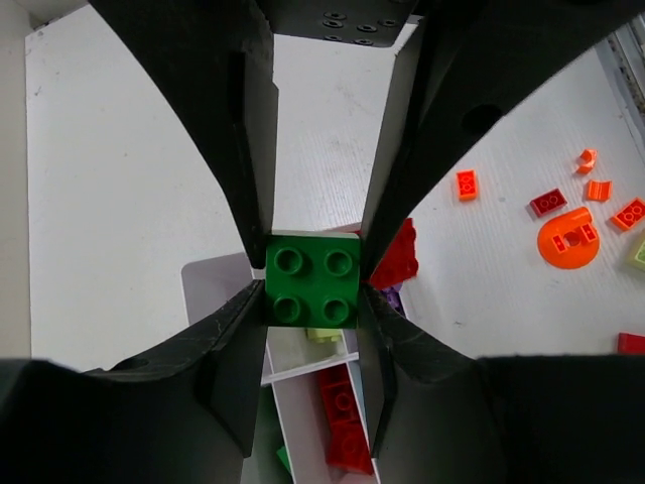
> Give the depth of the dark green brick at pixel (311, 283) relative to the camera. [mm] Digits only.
131
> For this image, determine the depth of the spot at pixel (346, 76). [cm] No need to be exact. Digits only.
43
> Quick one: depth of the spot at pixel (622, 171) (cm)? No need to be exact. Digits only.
33
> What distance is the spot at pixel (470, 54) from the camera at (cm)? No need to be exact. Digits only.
7
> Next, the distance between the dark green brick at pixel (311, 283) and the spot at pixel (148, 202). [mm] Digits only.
414
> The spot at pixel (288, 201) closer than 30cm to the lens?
nope
